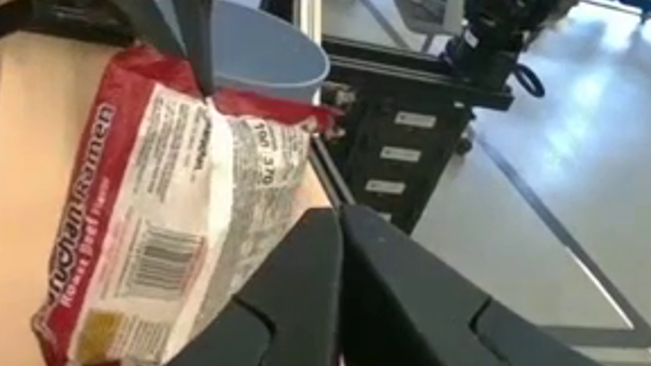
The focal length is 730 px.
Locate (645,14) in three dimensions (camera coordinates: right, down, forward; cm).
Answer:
(221.9, -117.9, 513.9)

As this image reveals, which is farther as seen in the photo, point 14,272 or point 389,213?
point 389,213

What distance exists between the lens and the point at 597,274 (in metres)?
2.366

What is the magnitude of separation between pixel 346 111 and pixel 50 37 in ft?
0.967

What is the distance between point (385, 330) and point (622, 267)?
255.9cm

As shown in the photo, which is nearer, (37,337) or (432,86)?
(37,337)

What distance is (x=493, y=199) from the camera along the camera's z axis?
2561mm

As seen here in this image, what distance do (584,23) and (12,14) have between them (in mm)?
5337

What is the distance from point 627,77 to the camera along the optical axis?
4.381 m

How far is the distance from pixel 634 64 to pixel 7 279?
484.1 cm

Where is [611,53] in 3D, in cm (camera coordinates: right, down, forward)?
(183.2, -84.4, 476.7)

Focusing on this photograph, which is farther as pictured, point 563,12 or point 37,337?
point 563,12

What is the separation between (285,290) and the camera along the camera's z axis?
0.256 ft

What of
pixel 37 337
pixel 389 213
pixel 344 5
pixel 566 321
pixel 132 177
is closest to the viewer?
pixel 132 177

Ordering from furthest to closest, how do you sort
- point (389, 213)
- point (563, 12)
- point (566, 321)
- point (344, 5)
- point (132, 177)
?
point (344, 5) → point (566, 321) → point (389, 213) → point (563, 12) → point (132, 177)

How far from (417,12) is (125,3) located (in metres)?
2.372

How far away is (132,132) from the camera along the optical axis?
0.273m

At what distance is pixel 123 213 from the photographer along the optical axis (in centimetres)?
27.8

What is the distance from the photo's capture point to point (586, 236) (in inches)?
100.67

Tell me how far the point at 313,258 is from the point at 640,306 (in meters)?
2.426

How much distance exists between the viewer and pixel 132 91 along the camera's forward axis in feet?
0.895

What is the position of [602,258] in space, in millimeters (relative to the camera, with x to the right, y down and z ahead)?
(890, 239, 2457)

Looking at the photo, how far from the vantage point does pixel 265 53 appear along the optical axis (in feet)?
1.948
